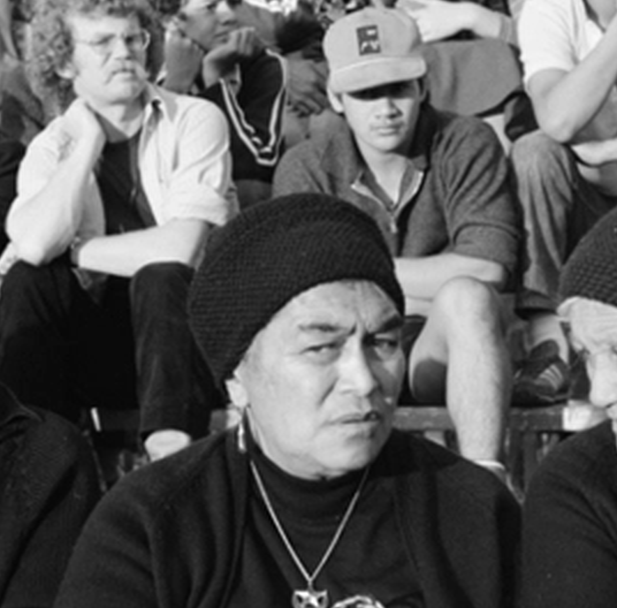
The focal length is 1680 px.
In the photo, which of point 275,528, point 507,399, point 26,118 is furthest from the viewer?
point 26,118

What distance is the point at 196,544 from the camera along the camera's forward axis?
247 cm

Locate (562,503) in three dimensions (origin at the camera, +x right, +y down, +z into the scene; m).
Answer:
(0.37, 0.29, 2.45)

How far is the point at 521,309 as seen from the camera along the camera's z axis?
409 centimetres

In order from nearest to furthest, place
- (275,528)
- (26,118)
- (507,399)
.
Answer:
1. (275,528)
2. (507,399)
3. (26,118)

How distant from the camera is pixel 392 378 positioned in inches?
97.8

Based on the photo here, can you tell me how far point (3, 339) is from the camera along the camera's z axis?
3.98 m

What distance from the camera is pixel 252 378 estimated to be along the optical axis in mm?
2515

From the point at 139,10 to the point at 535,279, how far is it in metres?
1.19

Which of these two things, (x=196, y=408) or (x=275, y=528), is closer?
(x=275, y=528)

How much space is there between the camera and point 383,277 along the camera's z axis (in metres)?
2.50

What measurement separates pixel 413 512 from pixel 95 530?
1.55ft

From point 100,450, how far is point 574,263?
75.1 inches

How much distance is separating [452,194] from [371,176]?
220mm

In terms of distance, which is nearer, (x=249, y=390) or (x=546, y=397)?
(x=249, y=390)

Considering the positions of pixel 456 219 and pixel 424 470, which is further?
pixel 456 219

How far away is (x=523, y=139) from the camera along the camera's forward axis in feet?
13.8

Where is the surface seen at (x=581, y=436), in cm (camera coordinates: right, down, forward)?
(42, 20, 257)

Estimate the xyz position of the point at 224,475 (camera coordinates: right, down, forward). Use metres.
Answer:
(-0.13, 0.26, 2.56)

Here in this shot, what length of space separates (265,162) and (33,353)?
924mm

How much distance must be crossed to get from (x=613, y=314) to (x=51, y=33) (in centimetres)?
229

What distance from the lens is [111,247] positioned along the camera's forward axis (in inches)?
162

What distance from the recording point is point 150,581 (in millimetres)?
2430
